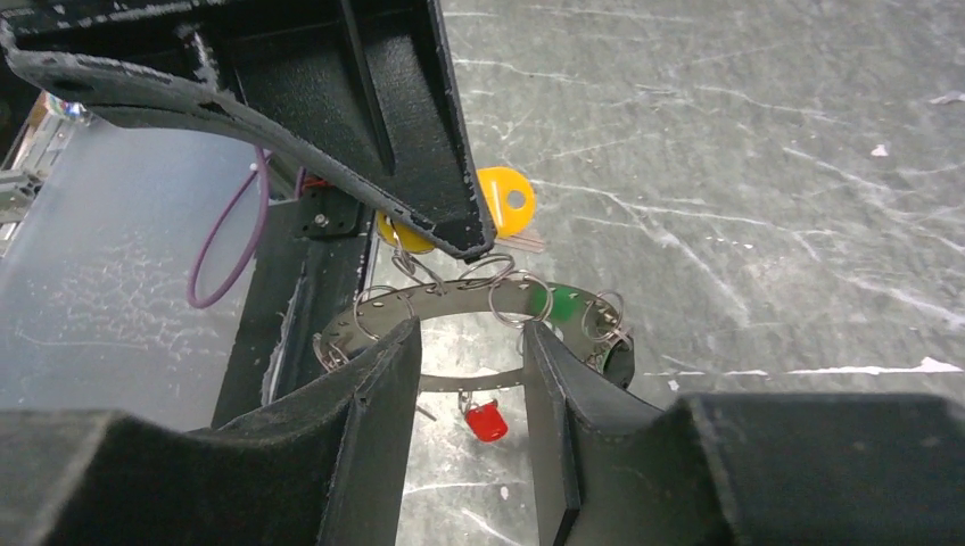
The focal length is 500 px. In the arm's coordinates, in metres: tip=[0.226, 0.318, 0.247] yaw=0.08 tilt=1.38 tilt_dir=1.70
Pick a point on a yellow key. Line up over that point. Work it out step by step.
Yellow key: at (508, 190)
Going straight down, the gripper lands at: (560, 454)
Gap right in the picture ≈ 0.014 m (measured in the arm's xy plane; from this camera angle, the point appears left of the landing spot)
Gap up in the picture ≈ 0.040 m
Picture right, in the arm's axes = (cos(yaw), sin(yaw)) = (cos(0.08), sin(0.08)) = (0.997, 0.080)
Picture up, in the arm's axes = (-sin(yaw), cos(yaw)) = (-0.080, 0.997)
Move = gap right · picture right + gap up · picture up = 0.014 · (0.997, 0.080) + 0.040 · (-0.080, 0.997) = (0.011, 0.041) m
Goal = tip + move = (0.226, 0.318) + (0.011, 0.041) = (0.237, 0.359) m
Length of the move = √(0.011² + 0.041²) = 0.042 m
Lined up already (within 0.02 m)? 0.042 ≥ 0.02, so no
